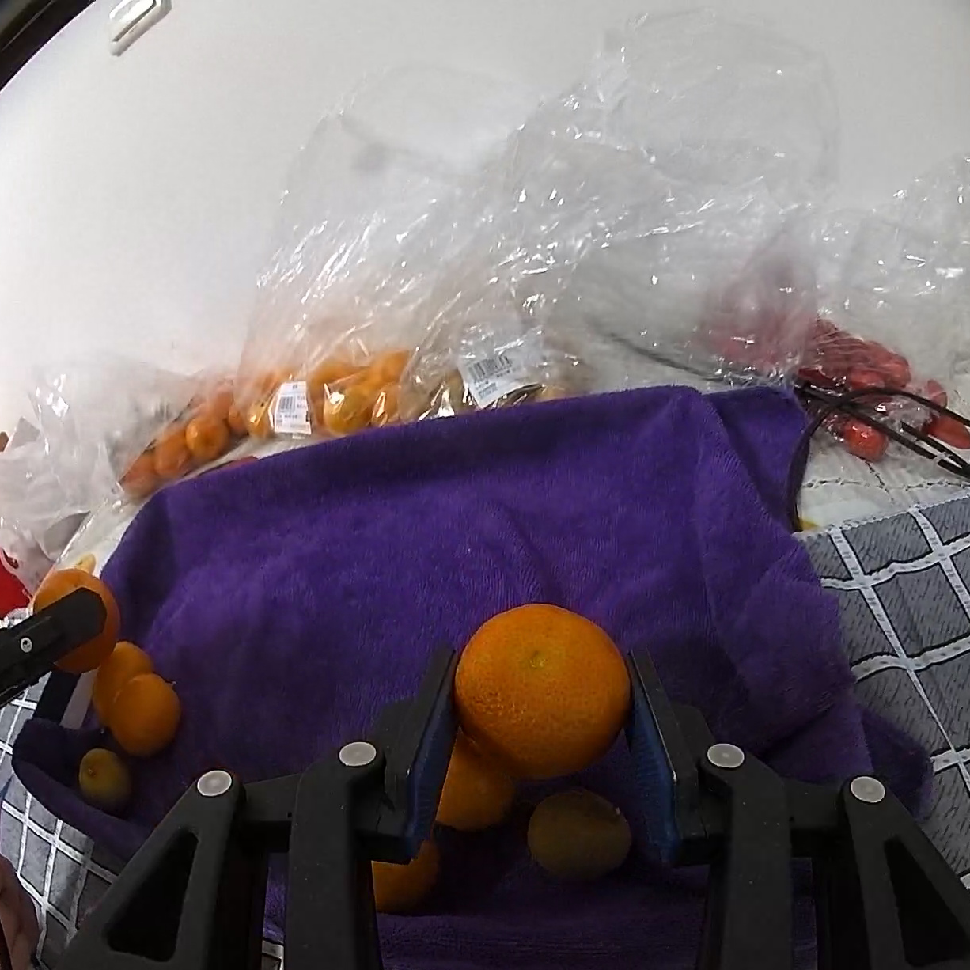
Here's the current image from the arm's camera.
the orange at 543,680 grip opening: 3.8cm
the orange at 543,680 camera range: 9.7cm
